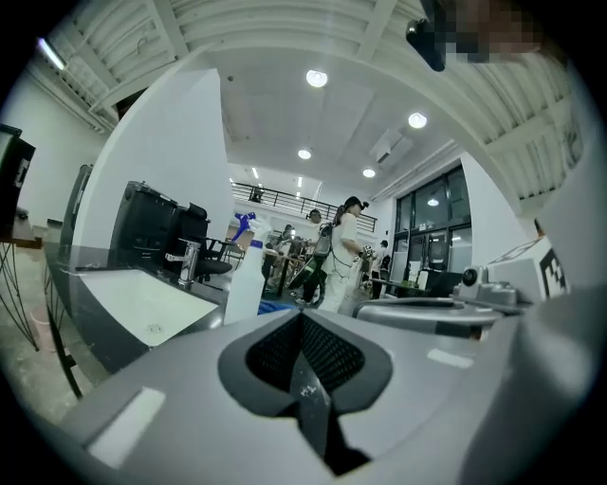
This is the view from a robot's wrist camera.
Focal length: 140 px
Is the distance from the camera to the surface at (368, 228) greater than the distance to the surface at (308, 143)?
yes
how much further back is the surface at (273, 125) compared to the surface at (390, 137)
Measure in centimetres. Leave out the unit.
93
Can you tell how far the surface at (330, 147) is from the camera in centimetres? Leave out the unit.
505
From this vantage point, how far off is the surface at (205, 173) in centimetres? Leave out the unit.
226
